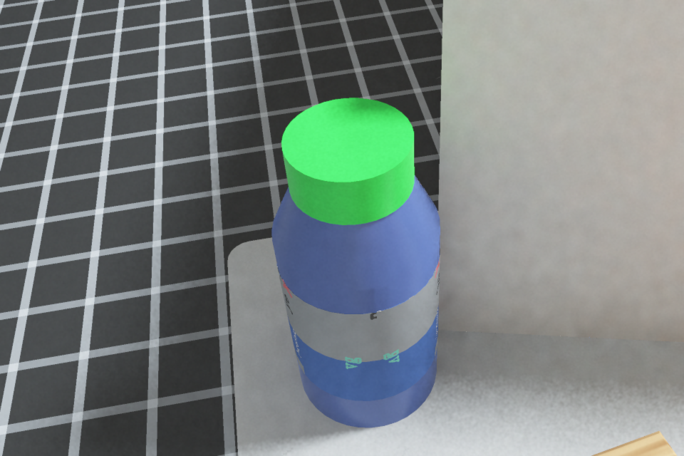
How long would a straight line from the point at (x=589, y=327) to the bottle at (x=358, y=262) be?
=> ~9.8 centimeters
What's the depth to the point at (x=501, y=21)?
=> ~16.0 centimeters
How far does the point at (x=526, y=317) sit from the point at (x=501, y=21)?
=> ~10.4 centimeters
